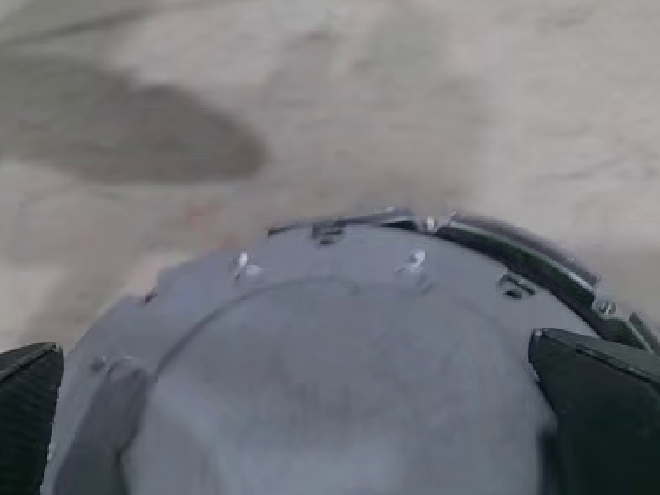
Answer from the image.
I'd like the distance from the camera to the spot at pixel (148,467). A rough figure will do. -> About 96 millimetres
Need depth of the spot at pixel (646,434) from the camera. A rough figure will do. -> About 77 millimetres
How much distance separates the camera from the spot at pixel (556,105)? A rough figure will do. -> About 176 millimetres
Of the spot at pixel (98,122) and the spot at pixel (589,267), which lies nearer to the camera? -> The spot at pixel (589,267)
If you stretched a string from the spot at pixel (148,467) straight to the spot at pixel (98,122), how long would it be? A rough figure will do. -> About 117 millimetres
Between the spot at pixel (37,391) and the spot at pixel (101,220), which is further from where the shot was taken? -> The spot at pixel (101,220)
